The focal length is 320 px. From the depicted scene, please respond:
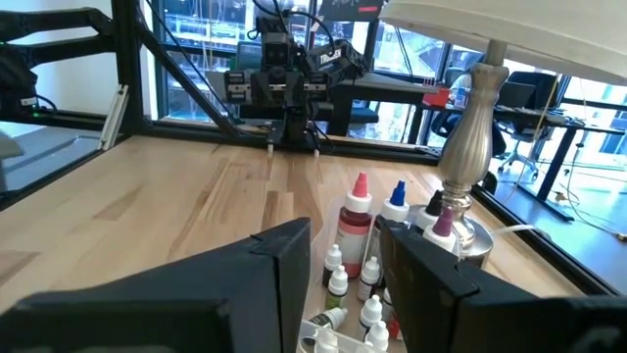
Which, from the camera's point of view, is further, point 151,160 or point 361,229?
point 151,160

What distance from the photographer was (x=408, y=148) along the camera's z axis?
832mm

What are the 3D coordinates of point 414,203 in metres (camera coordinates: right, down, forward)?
(0.170, 0.047, 0.565)

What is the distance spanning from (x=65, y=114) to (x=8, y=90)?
0.319 ft

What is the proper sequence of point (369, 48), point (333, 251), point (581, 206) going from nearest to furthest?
point (333, 251)
point (369, 48)
point (581, 206)

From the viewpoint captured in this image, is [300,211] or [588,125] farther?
[588,125]

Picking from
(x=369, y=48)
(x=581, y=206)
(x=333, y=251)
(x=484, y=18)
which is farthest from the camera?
(x=581, y=206)

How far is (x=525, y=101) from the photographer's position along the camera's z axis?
2859 mm

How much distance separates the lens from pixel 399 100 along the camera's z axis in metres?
1.123

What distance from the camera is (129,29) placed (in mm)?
618

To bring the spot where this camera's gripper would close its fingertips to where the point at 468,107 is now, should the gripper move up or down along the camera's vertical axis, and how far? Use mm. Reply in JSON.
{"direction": "up", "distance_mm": 99}

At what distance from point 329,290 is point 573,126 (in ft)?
10.955

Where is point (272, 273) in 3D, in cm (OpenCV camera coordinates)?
(-0.9, 2.0, 6.5)

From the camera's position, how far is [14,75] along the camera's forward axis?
64.0 cm

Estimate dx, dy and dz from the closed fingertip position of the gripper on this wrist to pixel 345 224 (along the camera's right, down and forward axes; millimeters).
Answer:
(16, 29, 214)

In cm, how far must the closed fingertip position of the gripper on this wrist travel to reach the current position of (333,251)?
20.4

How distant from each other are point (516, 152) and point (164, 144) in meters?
3.729

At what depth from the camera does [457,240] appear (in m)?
0.310

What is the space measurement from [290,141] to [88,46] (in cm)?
48.4

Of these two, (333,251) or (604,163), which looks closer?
(333,251)

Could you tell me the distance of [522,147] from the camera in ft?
11.517

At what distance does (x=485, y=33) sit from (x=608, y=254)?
276.9 cm

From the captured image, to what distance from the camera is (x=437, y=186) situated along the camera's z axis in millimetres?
658

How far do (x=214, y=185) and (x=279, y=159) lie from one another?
0.186m

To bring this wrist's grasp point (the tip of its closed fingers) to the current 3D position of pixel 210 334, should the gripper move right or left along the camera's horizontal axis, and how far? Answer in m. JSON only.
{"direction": "left", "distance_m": 0.023}

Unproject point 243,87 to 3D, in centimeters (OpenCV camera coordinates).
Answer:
(-13.4, -15.7, 55.9)

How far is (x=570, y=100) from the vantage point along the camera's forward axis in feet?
10.372
